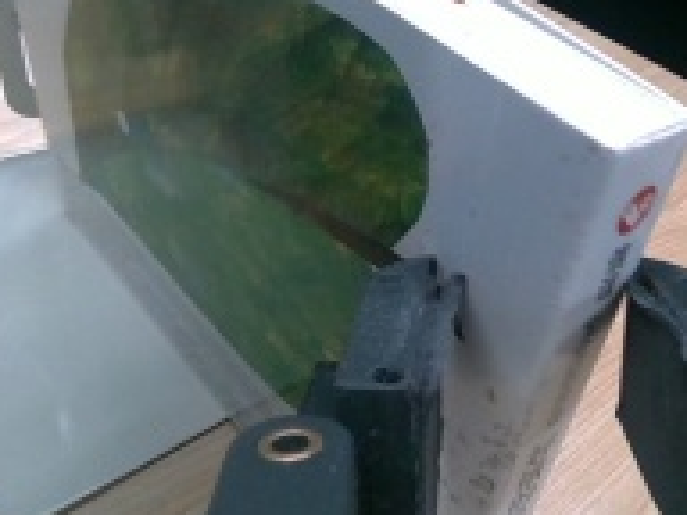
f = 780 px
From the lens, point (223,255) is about 6.8 inches away.
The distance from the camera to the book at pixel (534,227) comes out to 3.2 inches.
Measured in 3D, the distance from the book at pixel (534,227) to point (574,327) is 0.5 inches.
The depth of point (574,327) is 3.4 inches.
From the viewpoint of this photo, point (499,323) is 3.6 inches away.
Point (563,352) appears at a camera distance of 3.5 inches.
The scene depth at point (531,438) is 3.8 inches.
